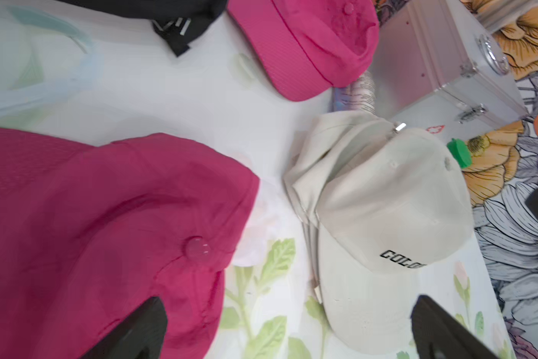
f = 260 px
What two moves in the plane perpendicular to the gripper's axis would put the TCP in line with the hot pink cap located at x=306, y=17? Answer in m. Go 0.020 m to the right and 0.098 m up.
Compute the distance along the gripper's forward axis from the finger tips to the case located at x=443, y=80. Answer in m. That'd be 0.302 m.
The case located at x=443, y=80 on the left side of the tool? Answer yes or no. no
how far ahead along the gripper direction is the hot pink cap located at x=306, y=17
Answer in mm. Looks like 343 mm.
